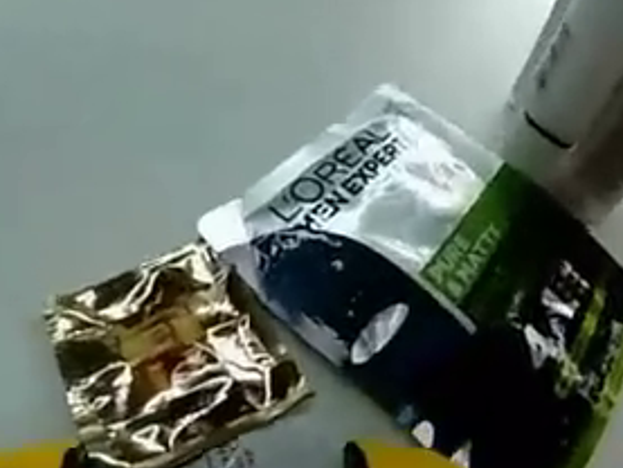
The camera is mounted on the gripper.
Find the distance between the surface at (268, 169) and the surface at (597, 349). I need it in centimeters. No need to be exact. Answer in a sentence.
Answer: I get 15 centimetres.
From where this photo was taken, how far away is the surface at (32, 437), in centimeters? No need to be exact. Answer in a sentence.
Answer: Its depth is about 11 centimetres.
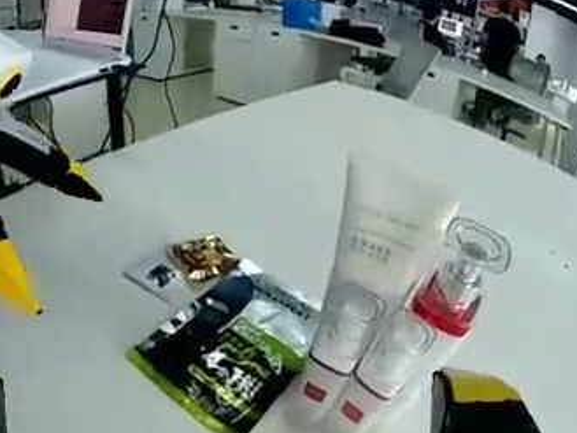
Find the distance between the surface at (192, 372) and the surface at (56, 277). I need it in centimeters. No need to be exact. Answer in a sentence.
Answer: I get 17 centimetres.
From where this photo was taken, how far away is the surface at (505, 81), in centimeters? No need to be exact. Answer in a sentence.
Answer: Its depth is about 269 centimetres.
